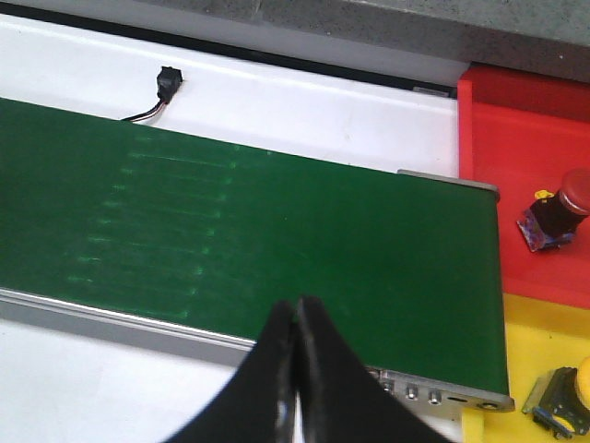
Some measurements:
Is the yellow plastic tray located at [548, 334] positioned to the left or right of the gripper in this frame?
right
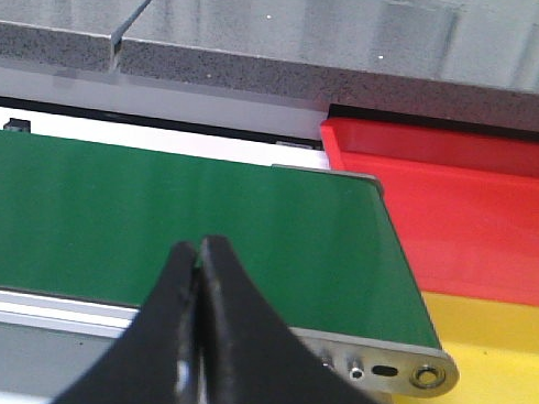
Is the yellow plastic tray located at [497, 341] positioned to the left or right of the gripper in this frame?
right
